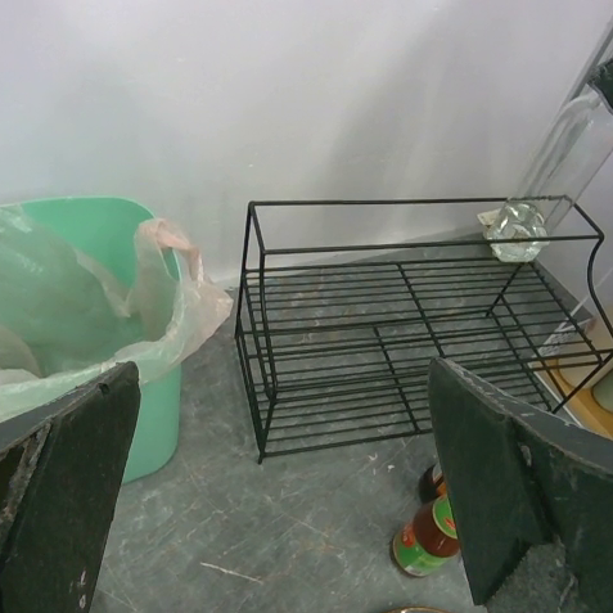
(1) Could you tell me how far to the left or right the bottle seen at column 426, row 545 is from the fingers?
Solution: Looks like 5.4 inches to the right.
(2) What forward advance puts the fingertips level with the bottle seen at column 426, row 545?
Solution: Approximately 2.4 inches.
